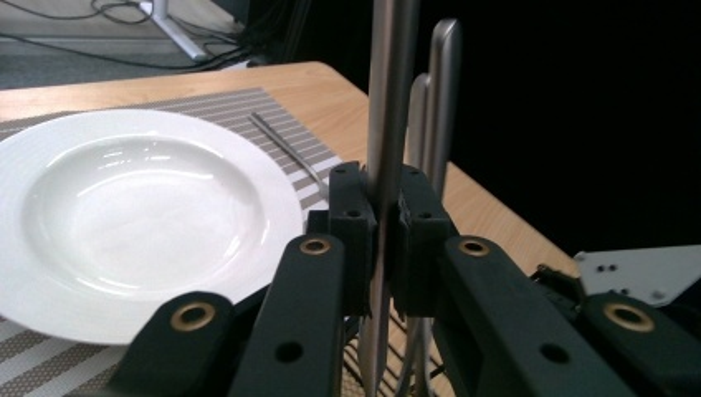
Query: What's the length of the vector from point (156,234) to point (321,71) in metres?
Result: 0.414
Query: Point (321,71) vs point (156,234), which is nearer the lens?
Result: point (156,234)
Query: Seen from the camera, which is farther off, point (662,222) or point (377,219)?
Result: point (662,222)
